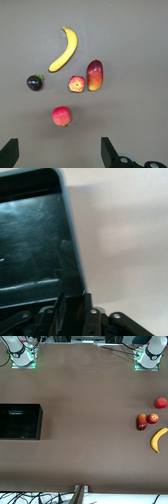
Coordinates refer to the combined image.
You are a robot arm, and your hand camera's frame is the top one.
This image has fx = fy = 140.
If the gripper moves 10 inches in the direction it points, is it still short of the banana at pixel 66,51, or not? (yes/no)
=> yes
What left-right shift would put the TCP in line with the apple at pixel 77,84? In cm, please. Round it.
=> About 4 centimeters to the right.
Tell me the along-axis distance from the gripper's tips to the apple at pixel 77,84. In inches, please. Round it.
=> About 15 inches, forward only.
